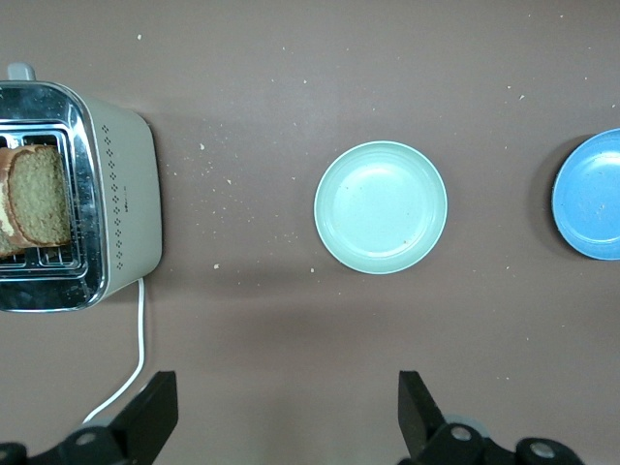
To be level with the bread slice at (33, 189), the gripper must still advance 21.5 cm.
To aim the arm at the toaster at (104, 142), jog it 22.2 cm left and 14.4 cm up.
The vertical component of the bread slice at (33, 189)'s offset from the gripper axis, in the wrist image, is 9.1 cm up.
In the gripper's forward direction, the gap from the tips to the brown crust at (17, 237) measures 20.3 cm.
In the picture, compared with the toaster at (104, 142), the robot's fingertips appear lower.
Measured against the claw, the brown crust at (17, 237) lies left.
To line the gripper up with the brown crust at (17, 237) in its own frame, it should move 27.8 cm left and 4.3 cm up.
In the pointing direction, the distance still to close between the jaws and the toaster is 26.2 cm.
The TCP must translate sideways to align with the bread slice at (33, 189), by 26.9 cm left.
